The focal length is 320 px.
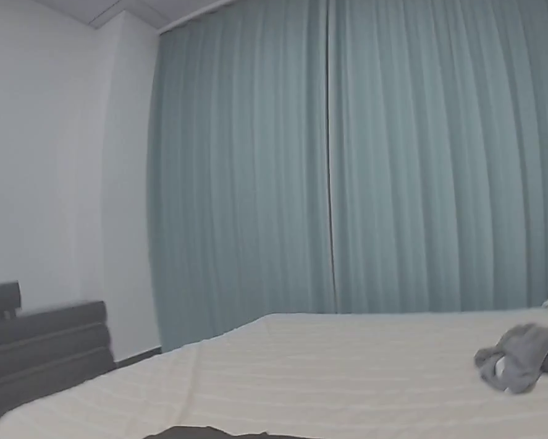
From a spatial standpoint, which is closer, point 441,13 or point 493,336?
point 493,336

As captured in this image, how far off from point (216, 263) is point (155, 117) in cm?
145.6

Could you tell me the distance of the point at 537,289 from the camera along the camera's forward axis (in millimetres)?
1356

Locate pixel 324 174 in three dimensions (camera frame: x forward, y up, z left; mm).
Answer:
(2068, 288, -308)

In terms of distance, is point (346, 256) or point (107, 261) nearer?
point (346, 256)

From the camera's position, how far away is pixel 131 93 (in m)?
2.783

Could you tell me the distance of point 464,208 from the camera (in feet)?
5.302

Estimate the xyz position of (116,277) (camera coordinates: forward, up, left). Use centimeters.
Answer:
(250.2, -39.1, 124.1)

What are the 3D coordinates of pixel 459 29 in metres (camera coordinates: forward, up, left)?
(1.737, 1.294, -1.065)

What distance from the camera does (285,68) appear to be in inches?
90.95

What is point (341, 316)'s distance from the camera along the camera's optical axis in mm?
1598

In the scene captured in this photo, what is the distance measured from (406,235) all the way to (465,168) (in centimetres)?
53.0

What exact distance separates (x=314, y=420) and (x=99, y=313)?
2.287 m

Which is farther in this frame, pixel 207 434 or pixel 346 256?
pixel 346 256

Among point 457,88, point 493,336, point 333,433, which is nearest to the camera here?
point 333,433

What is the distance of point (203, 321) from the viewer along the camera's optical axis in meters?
2.471

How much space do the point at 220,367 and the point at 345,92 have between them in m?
1.798

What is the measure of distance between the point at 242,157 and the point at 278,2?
1.284 m

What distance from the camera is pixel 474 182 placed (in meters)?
1.602

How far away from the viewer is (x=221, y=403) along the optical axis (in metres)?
0.683

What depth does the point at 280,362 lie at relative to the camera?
3.074 ft

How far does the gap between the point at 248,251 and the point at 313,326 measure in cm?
96.4

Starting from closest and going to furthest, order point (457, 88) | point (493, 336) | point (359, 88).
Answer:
point (493, 336) → point (457, 88) → point (359, 88)
